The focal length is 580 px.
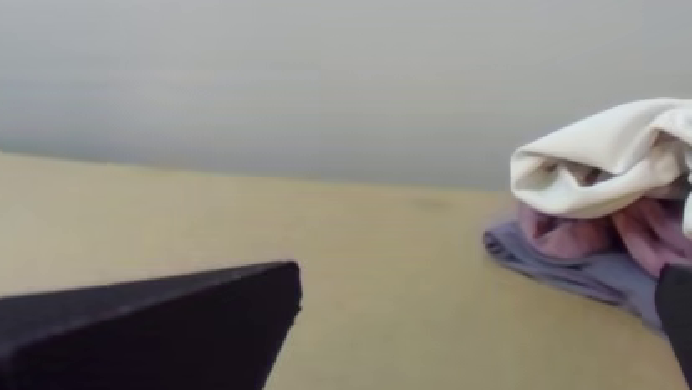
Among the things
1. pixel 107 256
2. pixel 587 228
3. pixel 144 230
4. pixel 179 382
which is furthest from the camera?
pixel 144 230

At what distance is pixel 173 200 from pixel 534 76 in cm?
39.4

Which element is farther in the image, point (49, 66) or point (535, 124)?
point (49, 66)

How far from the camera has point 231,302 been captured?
86 millimetres

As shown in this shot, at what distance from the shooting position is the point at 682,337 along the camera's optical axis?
0.087 m

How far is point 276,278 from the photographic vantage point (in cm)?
10.0

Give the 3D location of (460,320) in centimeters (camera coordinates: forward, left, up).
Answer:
(35.9, -7.1, -8.1)

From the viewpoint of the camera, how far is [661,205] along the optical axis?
328mm

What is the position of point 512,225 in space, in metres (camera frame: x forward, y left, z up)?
(0.420, -0.124, -0.024)

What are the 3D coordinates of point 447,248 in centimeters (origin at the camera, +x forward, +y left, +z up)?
(45.6, -8.0, -4.3)

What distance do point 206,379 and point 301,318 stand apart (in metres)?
0.293

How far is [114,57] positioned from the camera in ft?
2.114

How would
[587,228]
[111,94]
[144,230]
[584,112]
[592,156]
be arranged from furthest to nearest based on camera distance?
[111,94]
[584,112]
[144,230]
[587,228]
[592,156]

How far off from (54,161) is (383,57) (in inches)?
16.97

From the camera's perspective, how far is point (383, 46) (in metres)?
0.591

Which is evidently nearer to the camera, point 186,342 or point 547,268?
point 186,342

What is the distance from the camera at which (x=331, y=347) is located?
0.338 meters

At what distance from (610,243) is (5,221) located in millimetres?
532

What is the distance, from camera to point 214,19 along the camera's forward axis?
2.002 ft

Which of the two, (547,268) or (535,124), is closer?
(547,268)

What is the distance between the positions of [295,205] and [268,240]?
0.077m

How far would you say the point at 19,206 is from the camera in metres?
0.525

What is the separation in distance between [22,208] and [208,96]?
0.812 feet
